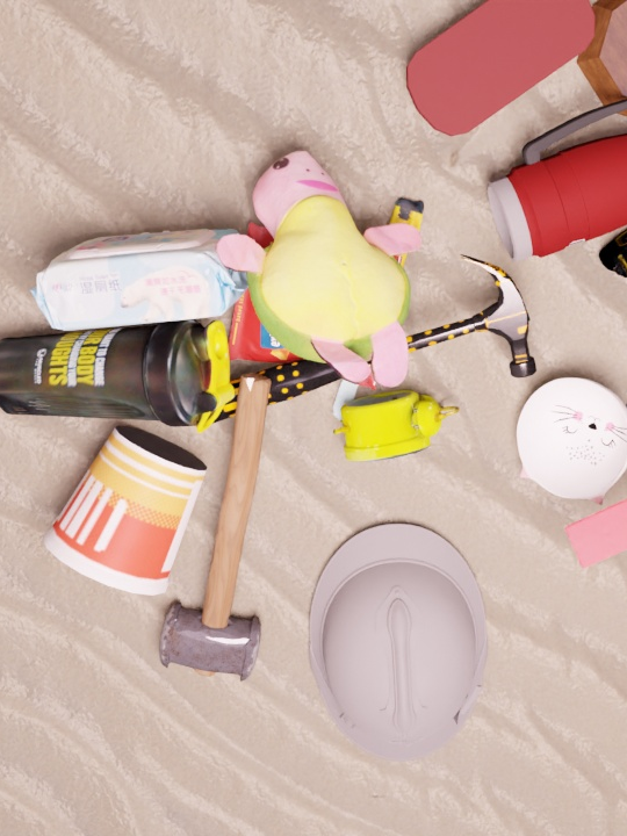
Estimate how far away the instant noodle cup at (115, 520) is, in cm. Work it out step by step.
Opposite edges: (163, 438), (96, 581)
True size ~ 14.8 cm
Size in the image = sqrt((163 - 96)**2 + (581 - 438)**2) = 158 px
Focal length ~ 1070 px
Depth = focal length * true size / size in the image = 1070 * 14.8 / 158 = 100.2 cm
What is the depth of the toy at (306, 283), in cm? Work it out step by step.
Opposite edges: (218, 241), (408, 371)
True size ~ 19.6 cm
Size in the image = sqrt((408 - 218)**2 + (371 - 241)**2) = 230 px
Depth = focal length * true size / size in the image = 1070 * 19.6 / 230 = 91.2 cm
